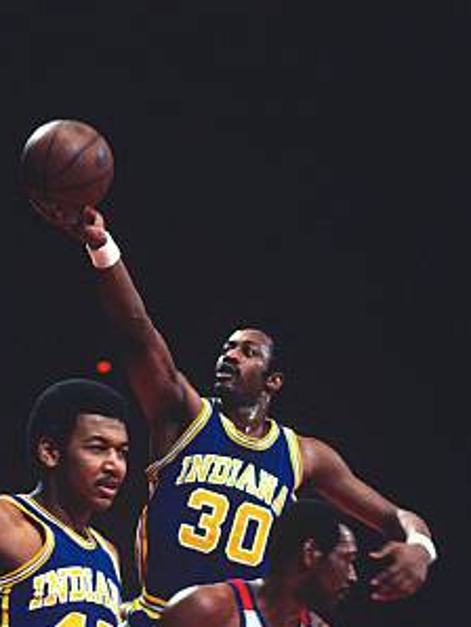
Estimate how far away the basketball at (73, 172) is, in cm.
570.3
